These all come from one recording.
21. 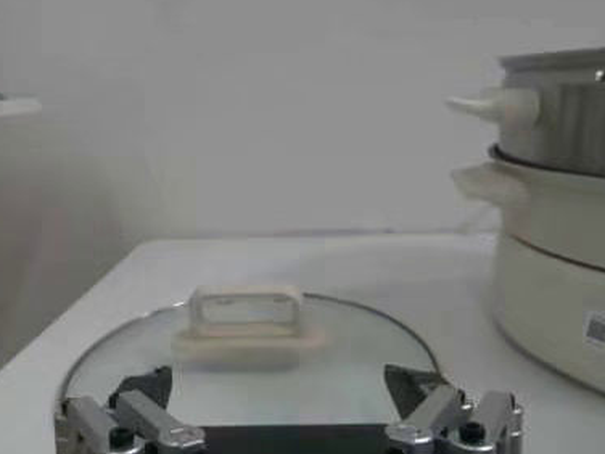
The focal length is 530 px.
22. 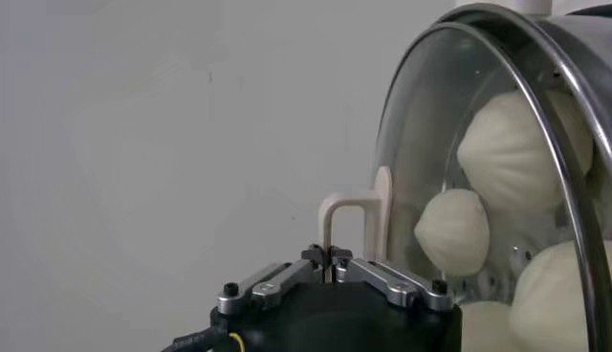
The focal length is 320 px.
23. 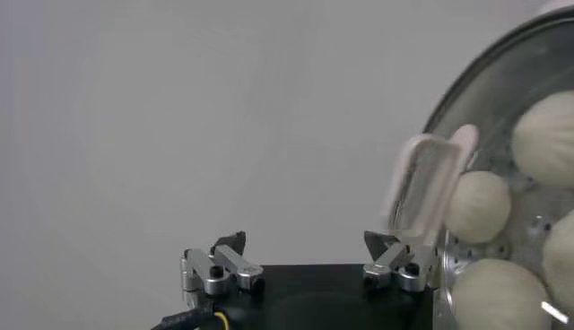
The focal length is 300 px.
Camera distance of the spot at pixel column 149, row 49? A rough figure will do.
About 55 cm
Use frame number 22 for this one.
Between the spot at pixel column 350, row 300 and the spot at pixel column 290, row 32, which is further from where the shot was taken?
The spot at pixel column 290, row 32
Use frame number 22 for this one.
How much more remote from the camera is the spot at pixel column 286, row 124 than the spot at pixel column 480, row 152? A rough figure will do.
About 32 cm
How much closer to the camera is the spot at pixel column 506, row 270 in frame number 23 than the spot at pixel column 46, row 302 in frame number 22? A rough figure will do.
31 cm
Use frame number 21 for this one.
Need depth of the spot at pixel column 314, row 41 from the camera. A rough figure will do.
About 69 cm
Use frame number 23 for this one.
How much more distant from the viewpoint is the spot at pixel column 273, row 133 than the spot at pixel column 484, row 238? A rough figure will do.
About 26 cm
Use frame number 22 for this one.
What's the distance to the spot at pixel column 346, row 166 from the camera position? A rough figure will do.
About 52 cm
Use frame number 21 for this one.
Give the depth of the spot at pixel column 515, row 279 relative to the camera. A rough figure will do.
About 41 cm
